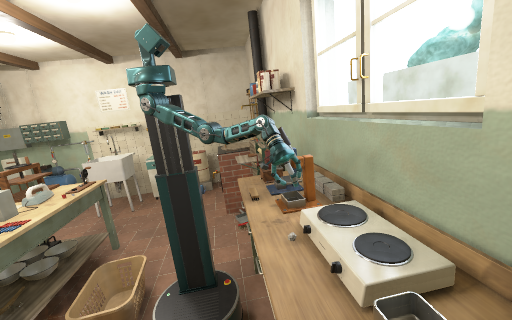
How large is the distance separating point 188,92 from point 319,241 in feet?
13.216

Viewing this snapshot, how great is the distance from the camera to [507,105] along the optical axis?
529mm

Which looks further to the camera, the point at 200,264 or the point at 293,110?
the point at 293,110

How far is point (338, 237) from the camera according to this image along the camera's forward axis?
77.4 cm

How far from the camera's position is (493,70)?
54.5 cm

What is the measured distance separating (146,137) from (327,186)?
391.5 cm

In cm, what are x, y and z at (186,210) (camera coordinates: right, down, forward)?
(-42.2, 30.7, 140.0)

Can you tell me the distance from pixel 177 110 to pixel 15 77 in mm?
4644

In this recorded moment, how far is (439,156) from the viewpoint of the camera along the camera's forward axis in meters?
0.714

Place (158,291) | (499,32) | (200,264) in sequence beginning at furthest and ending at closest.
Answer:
(158,291) → (200,264) → (499,32)

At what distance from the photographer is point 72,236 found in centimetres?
303.8

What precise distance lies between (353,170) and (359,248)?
0.597 m

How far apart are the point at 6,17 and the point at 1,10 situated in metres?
0.134

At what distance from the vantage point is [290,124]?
2182mm

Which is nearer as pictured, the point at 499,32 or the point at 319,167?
the point at 499,32

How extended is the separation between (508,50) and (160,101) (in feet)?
3.809

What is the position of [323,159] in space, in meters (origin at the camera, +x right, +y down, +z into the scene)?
(0.457, -0.003, 1.562)

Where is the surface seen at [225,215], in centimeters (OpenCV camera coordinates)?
(-41.4, 75.4, 313.4)

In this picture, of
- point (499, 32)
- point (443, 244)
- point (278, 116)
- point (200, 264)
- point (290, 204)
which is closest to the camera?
point (499, 32)

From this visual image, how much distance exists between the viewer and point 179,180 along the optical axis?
1357 millimetres

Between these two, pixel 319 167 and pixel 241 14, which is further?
pixel 241 14

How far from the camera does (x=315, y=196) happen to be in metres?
1.219

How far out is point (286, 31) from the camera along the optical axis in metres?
1.920
